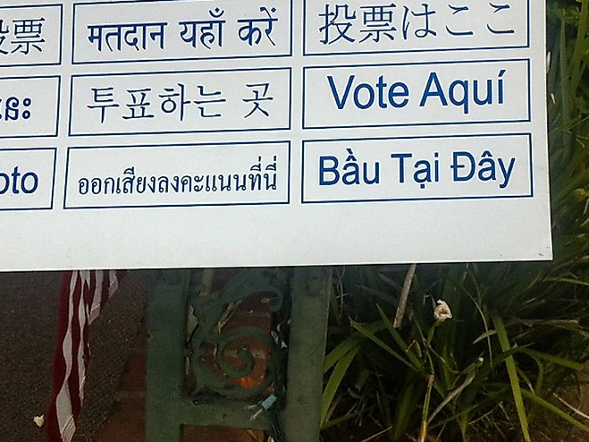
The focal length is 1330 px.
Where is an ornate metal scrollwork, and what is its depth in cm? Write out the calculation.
Pixel: (234, 338)
Endpoints: (222, 396), (248, 268)
Size in the image = sqrt((248 - 222)**2 + (396 - 268)**2) = 131 px
Physical size ~ 11.8 cm
Distance = focal length * physical size / size in the image = 1330 * 11.8 / 131 = 119.8 cm
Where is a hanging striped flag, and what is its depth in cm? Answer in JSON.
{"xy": [103, 282], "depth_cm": 141.9}
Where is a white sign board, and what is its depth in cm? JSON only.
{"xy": [193, 54], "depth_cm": 107.1}
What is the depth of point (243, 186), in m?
1.06
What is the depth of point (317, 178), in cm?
105.4
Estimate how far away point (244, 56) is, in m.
1.07
